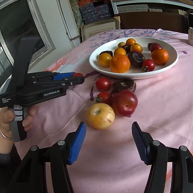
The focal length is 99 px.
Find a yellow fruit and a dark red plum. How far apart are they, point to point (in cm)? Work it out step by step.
Yellow fruit: pixel (100, 116), depth ≈ 13.6 cm
Dark red plum: pixel (124, 103), depth ≈ 13.8 cm
Difference in the image plane ≈ 3.9 cm
Depth difference = 13.8 - 13.6 = 0.2 cm
Straight-line distance = sqrt(difference in the image plane^2 + depth difference^2) = sqrt(3.9^2 + 0.2^2) = 3.9 cm
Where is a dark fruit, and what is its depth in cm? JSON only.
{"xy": [124, 85], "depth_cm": 18.3}
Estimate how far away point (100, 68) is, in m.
0.252
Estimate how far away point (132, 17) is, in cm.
89.4
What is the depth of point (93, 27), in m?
1.157
